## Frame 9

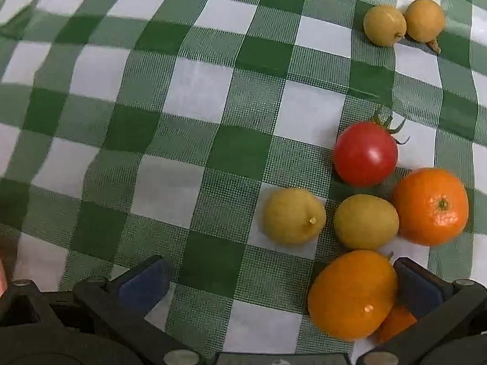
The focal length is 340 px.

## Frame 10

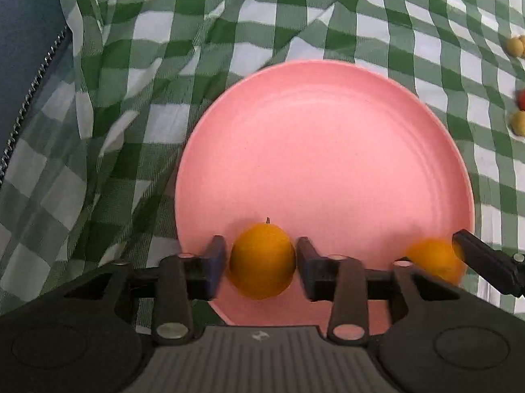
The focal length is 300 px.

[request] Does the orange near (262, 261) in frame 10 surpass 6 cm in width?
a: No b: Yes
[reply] a
